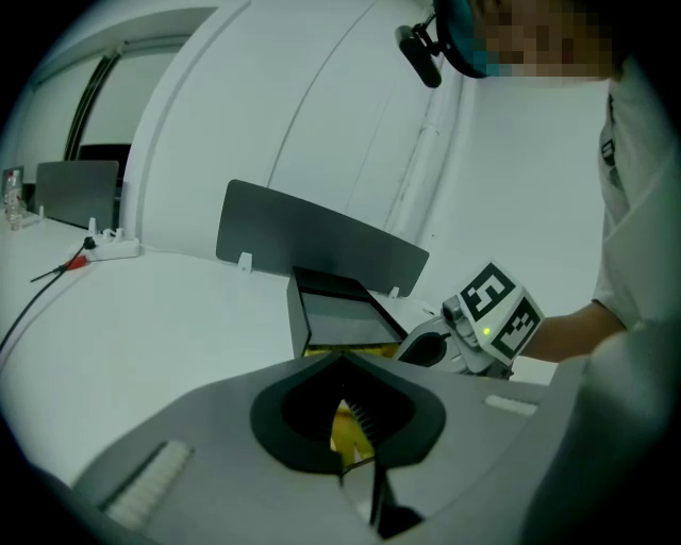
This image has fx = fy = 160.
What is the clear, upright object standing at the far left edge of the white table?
It looks like a clear plastic bottle.
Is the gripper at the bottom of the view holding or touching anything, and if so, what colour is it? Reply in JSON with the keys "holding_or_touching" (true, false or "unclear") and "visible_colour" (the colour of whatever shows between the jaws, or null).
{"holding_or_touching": "unclear", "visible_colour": "yellow"}
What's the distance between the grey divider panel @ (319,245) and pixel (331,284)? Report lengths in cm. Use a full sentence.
Taking depth into account, the grey divider panel @ (319,245) and pixel (331,284) are 16.6 cm apart.
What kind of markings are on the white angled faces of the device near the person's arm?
Black-and-white square fiducial markers
